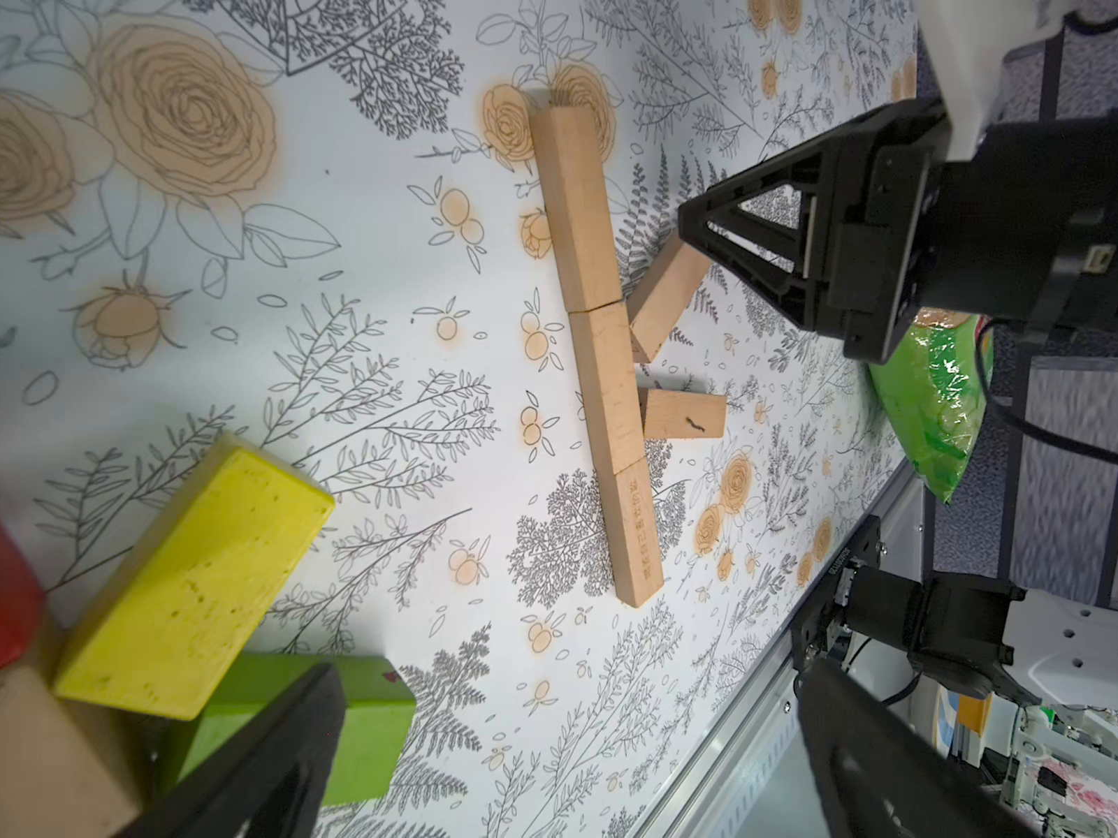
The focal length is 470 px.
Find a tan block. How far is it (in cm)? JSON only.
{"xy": [564, 126], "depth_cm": 18.7}
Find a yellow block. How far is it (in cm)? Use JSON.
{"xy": [158, 638], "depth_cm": 10.9}
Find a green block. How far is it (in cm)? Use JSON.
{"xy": [382, 702], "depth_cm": 14.8}
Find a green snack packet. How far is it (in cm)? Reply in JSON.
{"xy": [927, 382], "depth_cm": 42.3}
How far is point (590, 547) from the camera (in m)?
0.243
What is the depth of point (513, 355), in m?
0.200
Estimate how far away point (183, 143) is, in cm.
12.5
